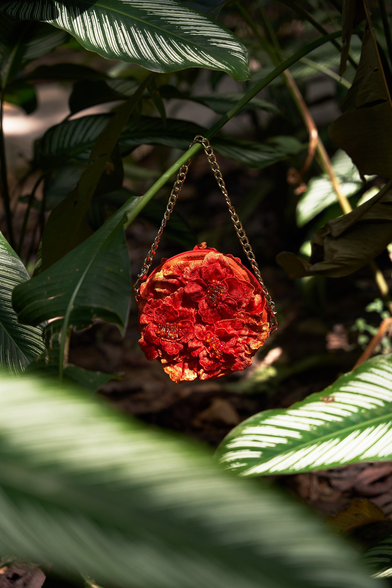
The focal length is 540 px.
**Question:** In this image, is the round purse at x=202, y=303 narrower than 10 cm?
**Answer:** No.

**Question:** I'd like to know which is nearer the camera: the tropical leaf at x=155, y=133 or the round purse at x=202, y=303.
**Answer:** The round purse.

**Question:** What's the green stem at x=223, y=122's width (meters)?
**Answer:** About 0.010 m.

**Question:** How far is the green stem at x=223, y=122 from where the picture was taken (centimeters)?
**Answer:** About 66.5 cm.

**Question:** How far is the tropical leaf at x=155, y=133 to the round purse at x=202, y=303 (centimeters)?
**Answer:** About 38.8 cm.

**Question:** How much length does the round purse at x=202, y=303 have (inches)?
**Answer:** About 12.1 in.

